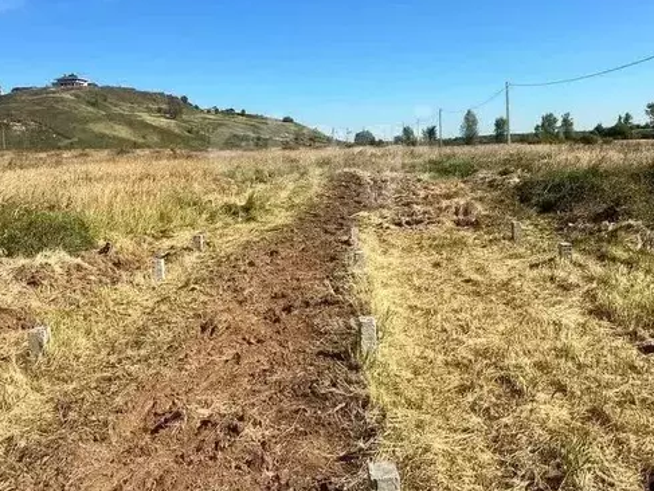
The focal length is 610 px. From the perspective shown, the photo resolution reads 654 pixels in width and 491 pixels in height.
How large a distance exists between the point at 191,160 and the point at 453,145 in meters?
38.0

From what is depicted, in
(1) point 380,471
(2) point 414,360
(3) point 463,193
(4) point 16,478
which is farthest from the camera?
(3) point 463,193

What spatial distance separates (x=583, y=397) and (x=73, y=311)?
18.4 feet

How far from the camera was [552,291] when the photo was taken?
313 inches

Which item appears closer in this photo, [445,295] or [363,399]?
[363,399]

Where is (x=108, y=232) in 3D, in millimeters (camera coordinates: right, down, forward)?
(-4321, -311, 12055)

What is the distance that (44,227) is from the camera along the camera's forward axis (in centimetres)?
1052

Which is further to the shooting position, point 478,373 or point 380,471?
point 478,373

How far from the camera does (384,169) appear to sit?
34.5 m

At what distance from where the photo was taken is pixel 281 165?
34.0 metres

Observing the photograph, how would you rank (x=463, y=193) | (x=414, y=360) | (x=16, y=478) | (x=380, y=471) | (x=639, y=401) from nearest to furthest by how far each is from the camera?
1. (x=380, y=471)
2. (x=16, y=478)
3. (x=639, y=401)
4. (x=414, y=360)
5. (x=463, y=193)

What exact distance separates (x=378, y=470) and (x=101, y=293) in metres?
5.91

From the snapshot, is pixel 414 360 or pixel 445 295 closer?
pixel 414 360

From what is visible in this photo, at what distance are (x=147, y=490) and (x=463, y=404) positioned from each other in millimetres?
2305

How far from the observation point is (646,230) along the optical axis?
10708 millimetres

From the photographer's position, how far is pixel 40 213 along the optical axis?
11.5m

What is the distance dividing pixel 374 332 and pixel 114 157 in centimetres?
3388

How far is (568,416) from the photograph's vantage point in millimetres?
4548

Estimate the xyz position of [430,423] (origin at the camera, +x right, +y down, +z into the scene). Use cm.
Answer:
(72, 120, 450)

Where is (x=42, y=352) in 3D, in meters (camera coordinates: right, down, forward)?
(-2.74, 0.98, 6.05)

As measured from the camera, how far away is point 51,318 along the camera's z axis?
708 cm

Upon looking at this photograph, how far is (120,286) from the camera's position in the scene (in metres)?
8.54

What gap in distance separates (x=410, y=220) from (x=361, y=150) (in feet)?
136
